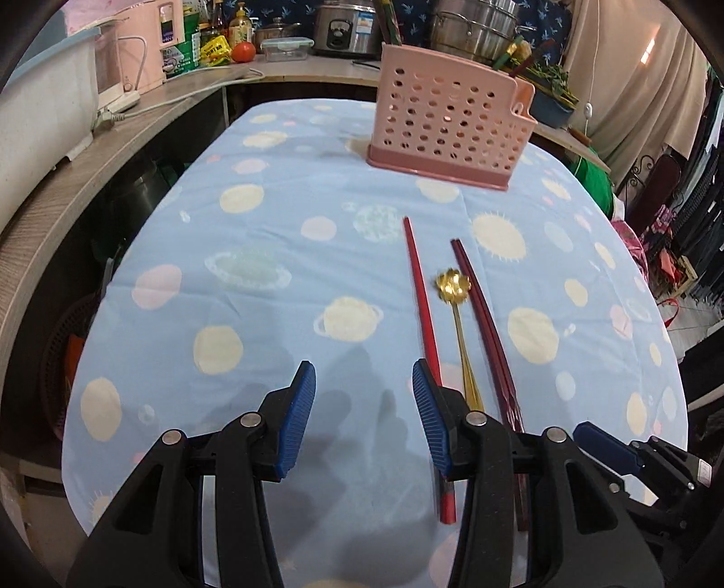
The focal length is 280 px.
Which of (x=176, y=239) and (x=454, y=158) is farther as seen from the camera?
(x=454, y=158)

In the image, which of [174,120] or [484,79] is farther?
[174,120]

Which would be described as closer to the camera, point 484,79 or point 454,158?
point 484,79

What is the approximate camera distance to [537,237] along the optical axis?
0.26 metres

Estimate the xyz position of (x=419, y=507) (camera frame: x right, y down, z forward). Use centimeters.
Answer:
(3.2, 12.0, 11.9)

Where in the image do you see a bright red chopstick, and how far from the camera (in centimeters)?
(421, 298), 19.7 centimeters

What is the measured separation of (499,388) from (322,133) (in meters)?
0.37

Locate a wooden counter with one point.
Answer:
[77,172]

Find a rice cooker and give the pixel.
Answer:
[348, 27]

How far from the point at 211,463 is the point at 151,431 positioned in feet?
0.36

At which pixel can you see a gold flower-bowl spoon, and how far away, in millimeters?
(457, 312), 197 millimeters

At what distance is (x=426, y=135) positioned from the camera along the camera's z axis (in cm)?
26.1

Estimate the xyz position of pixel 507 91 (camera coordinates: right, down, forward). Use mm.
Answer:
(147, -207, 199)

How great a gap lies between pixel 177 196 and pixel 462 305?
0.985 feet

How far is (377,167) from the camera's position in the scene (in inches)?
11.80

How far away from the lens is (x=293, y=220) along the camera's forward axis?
0.759 ft

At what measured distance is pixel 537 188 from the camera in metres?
0.34

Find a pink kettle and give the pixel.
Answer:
(145, 50)

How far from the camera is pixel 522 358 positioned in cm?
18.0

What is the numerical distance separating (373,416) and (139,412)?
15.3 cm

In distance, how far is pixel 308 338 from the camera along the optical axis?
0.566 feet

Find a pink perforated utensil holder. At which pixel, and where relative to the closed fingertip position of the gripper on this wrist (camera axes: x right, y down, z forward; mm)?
[448, 113], offset (89, -221, 104)

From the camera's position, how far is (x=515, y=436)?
0.233 feet
